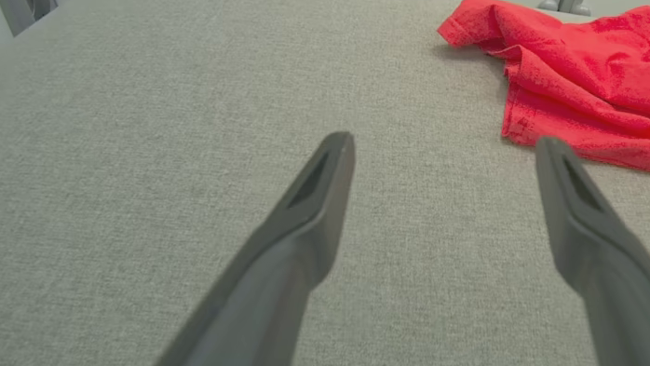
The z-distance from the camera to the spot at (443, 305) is 23 cm.
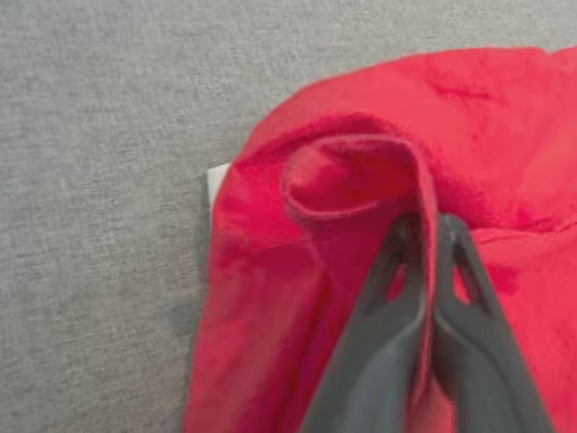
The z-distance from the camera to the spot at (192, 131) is 20 cm.
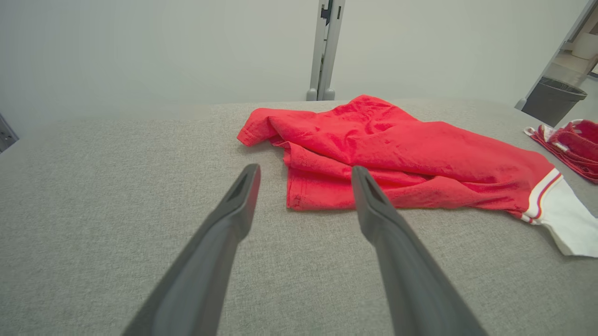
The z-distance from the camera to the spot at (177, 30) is 62 cm.
